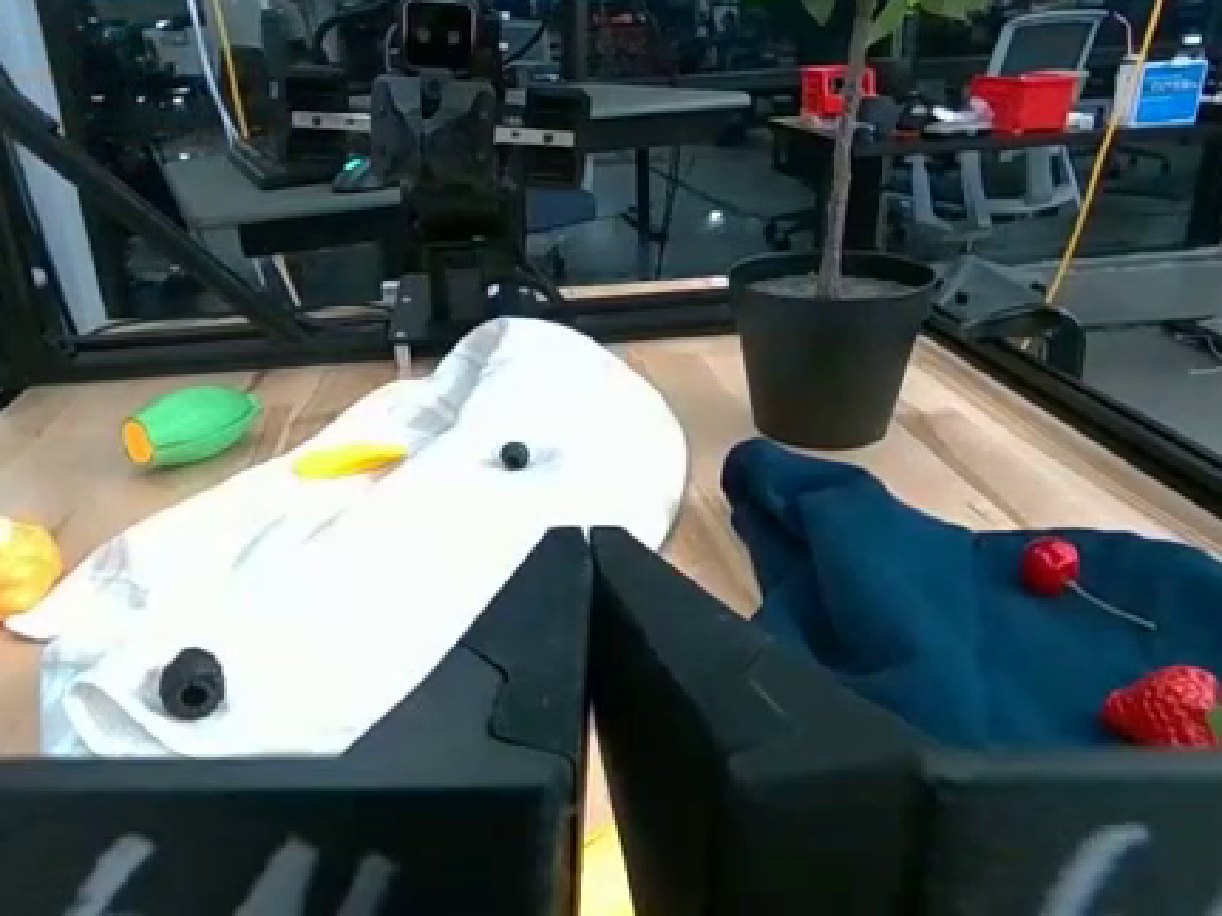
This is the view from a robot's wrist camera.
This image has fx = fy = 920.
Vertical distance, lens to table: 248 millimetres
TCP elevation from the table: 187 millimetres
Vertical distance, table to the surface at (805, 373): 48 millimetres
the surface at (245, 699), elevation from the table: 23 millimetres
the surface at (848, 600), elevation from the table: 34 millimetres
